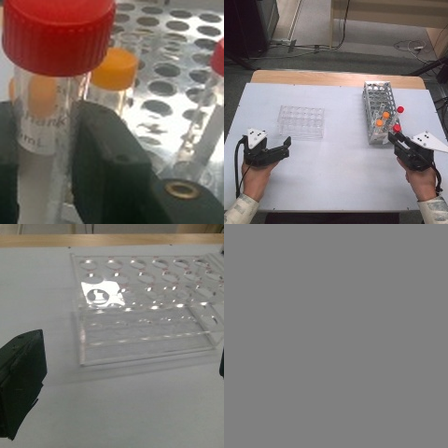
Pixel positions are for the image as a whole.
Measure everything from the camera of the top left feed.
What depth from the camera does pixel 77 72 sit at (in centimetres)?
6.7

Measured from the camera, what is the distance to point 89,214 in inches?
3.35

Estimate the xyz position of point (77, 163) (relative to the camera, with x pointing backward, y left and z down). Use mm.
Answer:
(-92, 8, 12)

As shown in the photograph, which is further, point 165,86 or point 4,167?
point 165,86

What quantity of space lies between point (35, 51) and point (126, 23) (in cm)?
27.8

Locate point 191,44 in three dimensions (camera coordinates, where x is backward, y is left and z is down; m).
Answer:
(-0.310, -0.056, -0.050)

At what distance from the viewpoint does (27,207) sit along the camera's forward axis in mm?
91

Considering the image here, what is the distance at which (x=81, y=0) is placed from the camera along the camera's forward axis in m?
0.063

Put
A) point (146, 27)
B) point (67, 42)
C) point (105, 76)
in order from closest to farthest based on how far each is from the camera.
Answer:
point (67, 42) < point (105, 76) < point (146, 27)

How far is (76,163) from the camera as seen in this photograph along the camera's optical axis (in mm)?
93

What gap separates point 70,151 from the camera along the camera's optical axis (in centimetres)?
8.9

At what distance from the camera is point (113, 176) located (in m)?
0.076

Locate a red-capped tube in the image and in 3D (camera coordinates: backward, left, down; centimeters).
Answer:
(49, 104), at (-7.2, 1.2, -0.2)

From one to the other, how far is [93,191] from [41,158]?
0.045 feet

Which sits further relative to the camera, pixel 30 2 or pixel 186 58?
pixel 186 58

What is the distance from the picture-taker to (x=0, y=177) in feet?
0.232

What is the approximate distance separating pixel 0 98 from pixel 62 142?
0.927 ft
